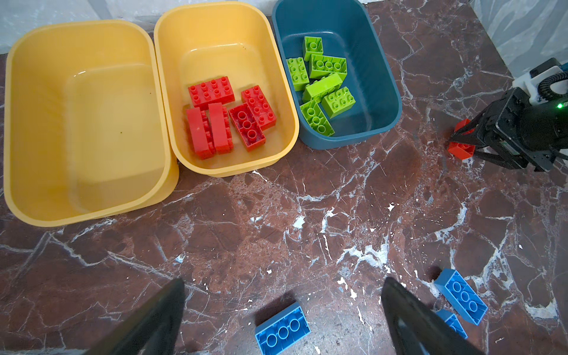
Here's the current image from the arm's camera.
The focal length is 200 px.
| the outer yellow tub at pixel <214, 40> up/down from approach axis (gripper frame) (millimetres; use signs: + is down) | -130 |
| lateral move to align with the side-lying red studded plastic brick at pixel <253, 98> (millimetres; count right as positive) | -43 |
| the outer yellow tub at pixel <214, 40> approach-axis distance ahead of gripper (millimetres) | 340 |
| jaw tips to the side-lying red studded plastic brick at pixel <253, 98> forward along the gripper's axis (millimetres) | 278 |
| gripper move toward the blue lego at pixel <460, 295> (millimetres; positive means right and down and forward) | [+260, +186, +122] |
